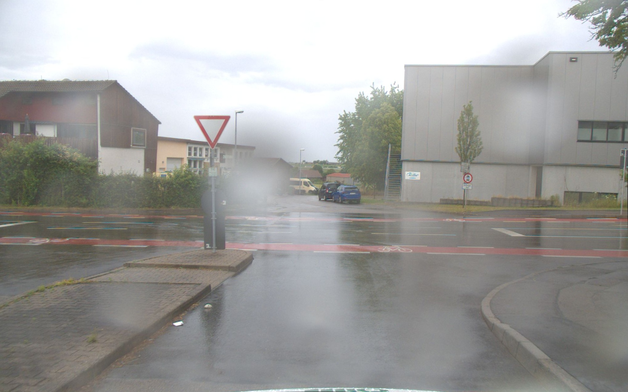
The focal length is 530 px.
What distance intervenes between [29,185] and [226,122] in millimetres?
22880

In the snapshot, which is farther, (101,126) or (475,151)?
(475,151)

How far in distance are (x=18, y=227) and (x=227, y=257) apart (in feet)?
29.4

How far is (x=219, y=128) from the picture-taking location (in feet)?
39.3

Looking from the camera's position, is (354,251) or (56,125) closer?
(354,251)

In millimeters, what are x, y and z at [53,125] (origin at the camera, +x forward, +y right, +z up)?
(39848, -20045, 4809)

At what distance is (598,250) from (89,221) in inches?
1009

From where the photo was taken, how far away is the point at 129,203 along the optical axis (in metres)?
30.1

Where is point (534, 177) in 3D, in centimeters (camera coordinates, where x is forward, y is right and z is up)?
(4140, 1690, 111)

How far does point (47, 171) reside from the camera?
2943cm

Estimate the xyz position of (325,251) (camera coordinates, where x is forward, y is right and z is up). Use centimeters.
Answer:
(1432, 18, -151)

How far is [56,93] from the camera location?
38.4 meters

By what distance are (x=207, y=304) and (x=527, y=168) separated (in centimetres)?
3945

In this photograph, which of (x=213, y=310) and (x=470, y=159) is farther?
(x=470, y=159)

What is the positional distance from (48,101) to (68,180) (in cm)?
1344

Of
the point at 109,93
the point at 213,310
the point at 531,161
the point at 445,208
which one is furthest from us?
the point at 531,161

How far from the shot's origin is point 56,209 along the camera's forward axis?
2834 centimetres

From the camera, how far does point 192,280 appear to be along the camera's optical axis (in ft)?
30.4

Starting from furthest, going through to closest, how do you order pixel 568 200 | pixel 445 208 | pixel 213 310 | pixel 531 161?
pixel 531 161, pixel 568 200, pixel 445 208, pixel 213 310

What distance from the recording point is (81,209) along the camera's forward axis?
28981 millimetres

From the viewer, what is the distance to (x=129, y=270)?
994 centimetres

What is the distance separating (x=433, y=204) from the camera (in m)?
37.1

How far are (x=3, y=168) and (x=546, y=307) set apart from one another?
102 ft
